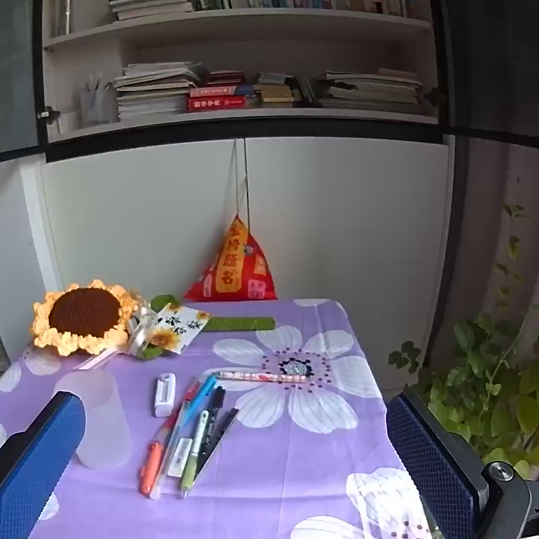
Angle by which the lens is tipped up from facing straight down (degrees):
68
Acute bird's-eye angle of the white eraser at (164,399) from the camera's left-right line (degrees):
79
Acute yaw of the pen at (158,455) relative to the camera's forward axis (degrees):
6
